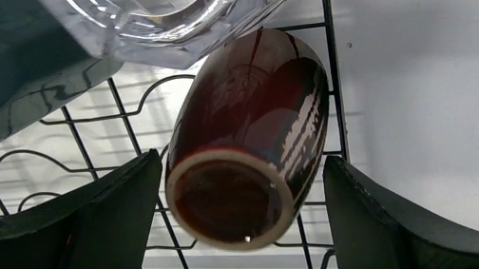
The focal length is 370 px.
If the dark red-brown glazed cup were picked up and set down at the dish rack seen at (64, 144), it would have traveled across the image to the left.
Pushing the dark red-brown glazed cup to the dish rack seen at (64, 144) moves it, in depth from the camera, farther
